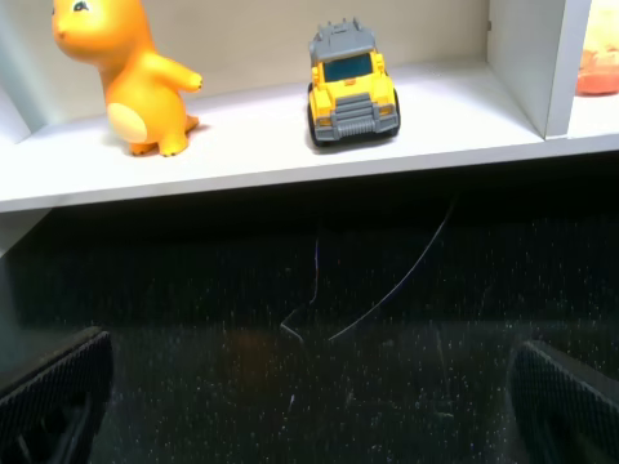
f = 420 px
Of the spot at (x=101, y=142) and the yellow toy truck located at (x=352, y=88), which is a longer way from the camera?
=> the spot at (x=101, y=142)
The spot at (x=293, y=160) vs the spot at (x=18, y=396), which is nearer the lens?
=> the spot at (x=18, y=396)
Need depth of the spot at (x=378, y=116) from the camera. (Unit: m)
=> 0.280 meters
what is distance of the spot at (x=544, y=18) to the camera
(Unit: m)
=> 0.248 meters
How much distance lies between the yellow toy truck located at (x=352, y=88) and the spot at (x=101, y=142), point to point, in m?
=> 0.288 meters
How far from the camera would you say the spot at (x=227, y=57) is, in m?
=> 0.451 meters
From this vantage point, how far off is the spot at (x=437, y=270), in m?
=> 0.318 meters
